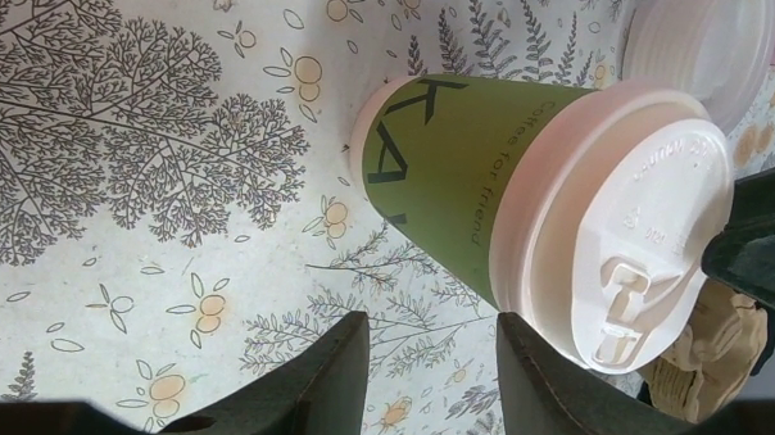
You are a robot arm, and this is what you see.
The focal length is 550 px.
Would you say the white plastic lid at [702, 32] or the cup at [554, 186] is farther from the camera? The white plastic lid.
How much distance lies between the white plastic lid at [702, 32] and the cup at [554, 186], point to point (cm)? 20.0 cm.
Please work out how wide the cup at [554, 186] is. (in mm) 70 mm.
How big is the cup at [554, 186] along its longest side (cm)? 12.3 cm.
